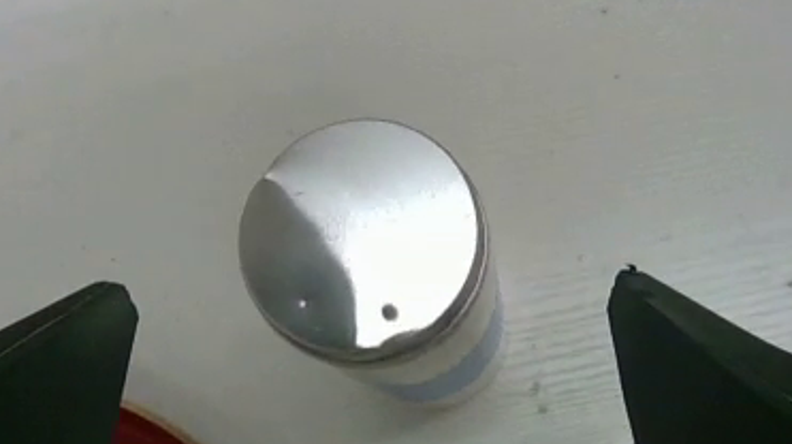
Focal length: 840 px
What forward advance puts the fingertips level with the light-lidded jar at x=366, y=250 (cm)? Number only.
3.3
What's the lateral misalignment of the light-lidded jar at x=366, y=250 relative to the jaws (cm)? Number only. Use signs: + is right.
-0.2
